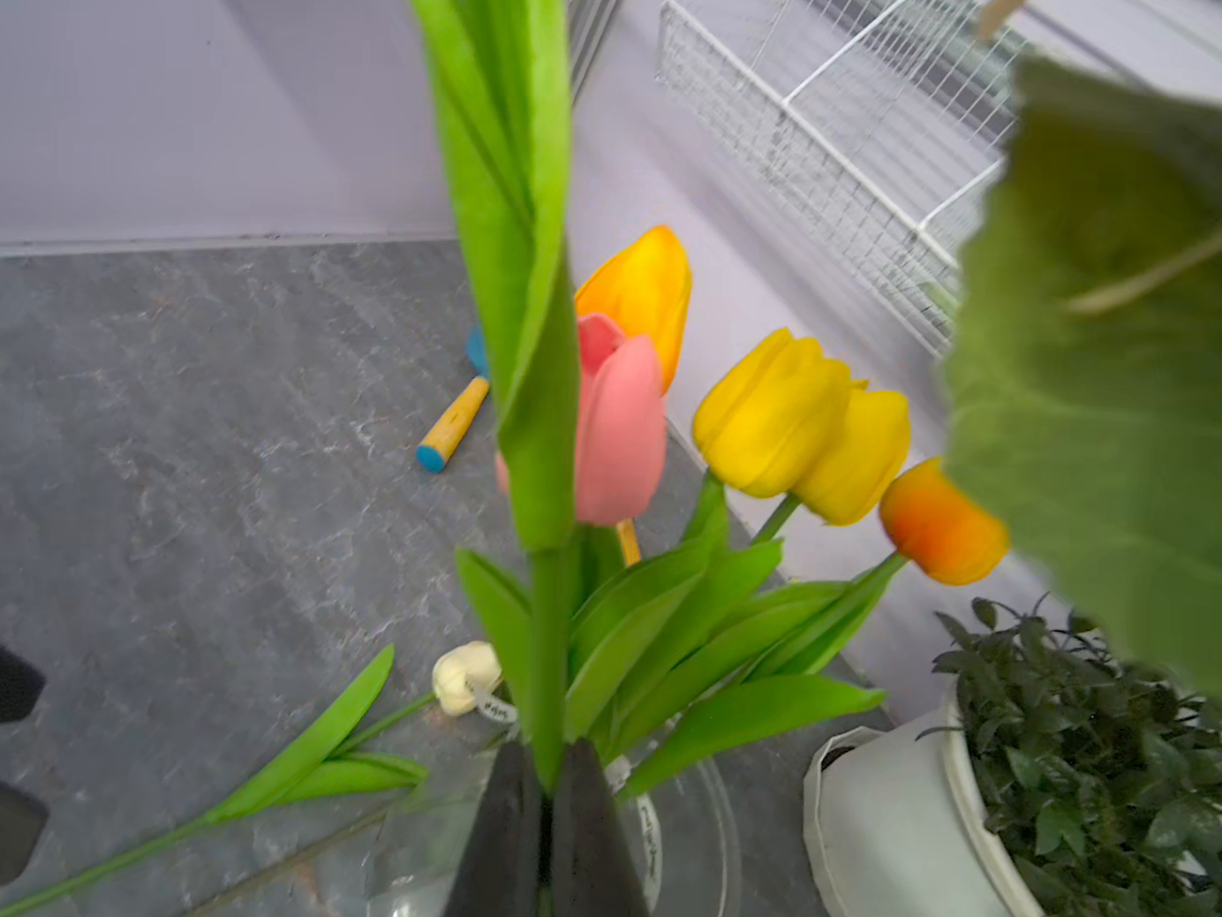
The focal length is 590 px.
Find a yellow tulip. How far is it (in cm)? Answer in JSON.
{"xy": [771, 418], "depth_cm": 16.3}
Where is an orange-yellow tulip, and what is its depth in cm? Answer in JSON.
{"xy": [941, 532], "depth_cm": 17.8}
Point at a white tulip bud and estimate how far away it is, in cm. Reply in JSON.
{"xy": [464, 671], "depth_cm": 35.9}
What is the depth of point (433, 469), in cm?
47.8
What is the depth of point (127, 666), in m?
0.32
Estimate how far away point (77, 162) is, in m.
0.47
